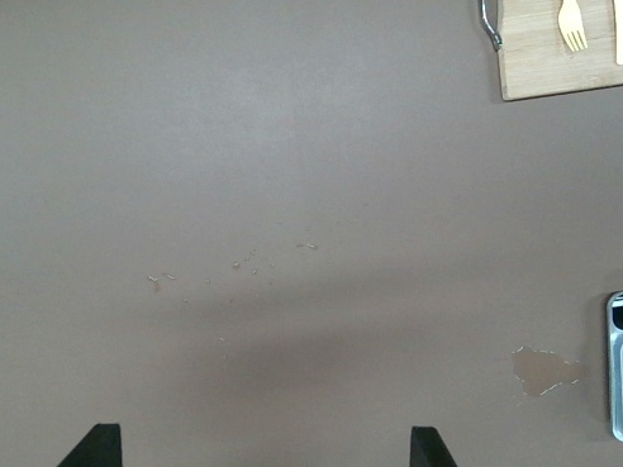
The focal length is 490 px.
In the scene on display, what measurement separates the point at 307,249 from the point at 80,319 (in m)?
0.30

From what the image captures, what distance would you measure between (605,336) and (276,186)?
0.47 metres

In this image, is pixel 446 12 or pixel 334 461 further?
pixel 334 461

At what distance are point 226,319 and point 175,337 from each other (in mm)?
69

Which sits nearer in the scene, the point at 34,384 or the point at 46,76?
the point at 46,76

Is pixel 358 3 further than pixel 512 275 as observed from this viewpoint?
No

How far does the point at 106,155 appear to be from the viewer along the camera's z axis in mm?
590

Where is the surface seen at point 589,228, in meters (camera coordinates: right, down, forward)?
(0.349, -0.006, 0.622)

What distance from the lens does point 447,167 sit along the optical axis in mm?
607

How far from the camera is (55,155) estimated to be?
0.59 metres

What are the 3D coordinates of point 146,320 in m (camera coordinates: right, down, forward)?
(-0.210, 0.111, 0.615)

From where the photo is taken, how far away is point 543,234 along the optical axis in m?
0.62

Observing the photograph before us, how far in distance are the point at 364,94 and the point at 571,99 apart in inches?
9.91

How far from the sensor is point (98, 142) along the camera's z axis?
587 mm

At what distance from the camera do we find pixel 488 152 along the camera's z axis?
23.89 inches

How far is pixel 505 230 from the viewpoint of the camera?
619 mm

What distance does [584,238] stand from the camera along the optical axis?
2.046ft

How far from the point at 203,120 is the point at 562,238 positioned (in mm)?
469

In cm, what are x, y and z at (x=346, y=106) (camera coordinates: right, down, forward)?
(4.1, -15.1, 59.4)

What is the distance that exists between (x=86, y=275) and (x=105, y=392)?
15.7 centimetres

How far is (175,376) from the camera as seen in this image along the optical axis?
62.4 centimetres
